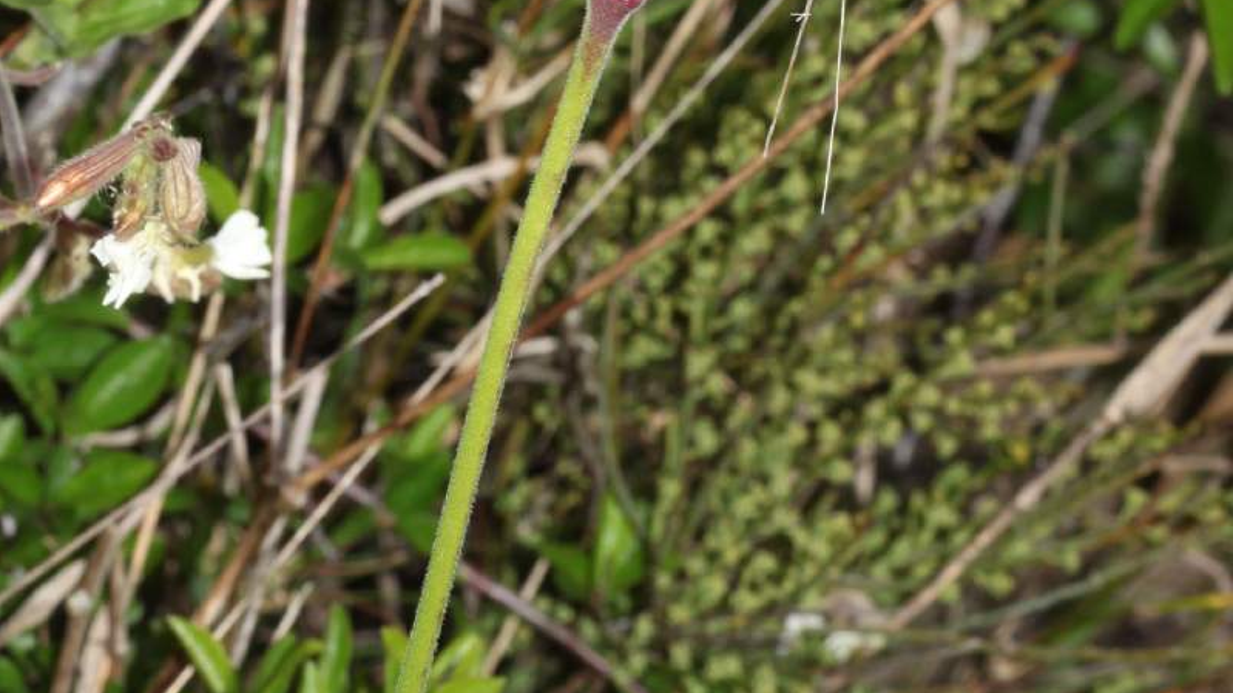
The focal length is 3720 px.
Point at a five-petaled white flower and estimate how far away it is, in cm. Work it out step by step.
Location: (181, 261)
Endpoints: (93, 261), (270, 249)
Apparent size = sqrt((270 - 93)**2 + (261 - 249)**2) = 177 px
True size ~ 2.5 cm
Depth = focal length * true size / apparent size = 3720 * 2.5 / 177 = 52.5 cm
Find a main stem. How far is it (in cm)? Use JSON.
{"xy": [445, 537], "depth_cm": 45.3}
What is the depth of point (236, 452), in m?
0.693
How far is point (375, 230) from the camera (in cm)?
69.4
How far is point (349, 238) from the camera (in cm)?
69.2
